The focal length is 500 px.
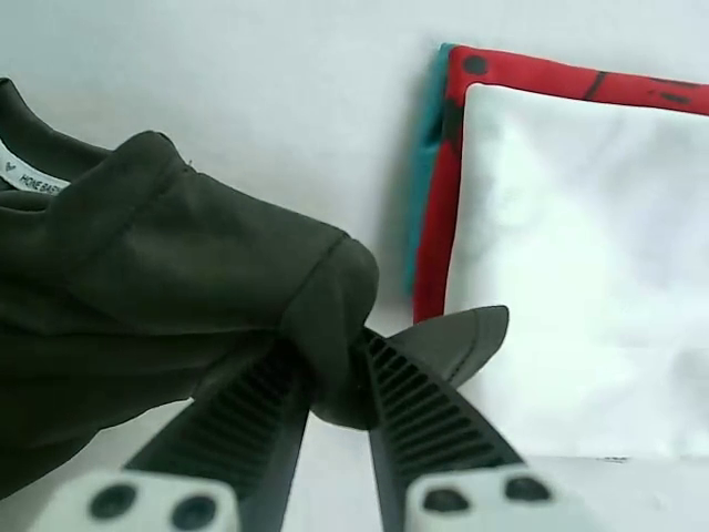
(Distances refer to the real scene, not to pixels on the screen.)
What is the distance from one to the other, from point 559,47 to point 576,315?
13.5 centimetres

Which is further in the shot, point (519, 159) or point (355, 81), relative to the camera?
point (355, 81)

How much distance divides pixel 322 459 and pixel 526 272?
0.438 feet

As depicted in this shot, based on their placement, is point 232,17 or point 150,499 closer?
point 150,499

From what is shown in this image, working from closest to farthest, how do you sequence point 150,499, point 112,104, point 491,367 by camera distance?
1. point 150,499
2. point 491,367
3. point 112,104

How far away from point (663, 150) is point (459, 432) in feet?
0.556

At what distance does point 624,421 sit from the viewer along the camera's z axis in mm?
186

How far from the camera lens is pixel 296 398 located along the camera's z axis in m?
0.107

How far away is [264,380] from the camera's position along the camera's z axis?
0.106 metres

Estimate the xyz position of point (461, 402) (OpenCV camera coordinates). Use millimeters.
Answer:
(19, 27, 99)

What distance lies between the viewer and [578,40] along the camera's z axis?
243 millimetres

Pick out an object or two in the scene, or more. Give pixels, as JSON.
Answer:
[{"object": "black shirt", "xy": [167, 267]}]

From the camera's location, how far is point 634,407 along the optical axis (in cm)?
18.8

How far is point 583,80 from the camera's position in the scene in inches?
8.65

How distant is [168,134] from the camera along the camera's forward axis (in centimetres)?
22.9

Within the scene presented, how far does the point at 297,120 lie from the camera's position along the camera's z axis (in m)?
0.233

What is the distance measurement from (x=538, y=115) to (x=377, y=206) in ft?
0.264

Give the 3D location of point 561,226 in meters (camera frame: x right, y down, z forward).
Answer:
(0.077, -0.016, 0.195)
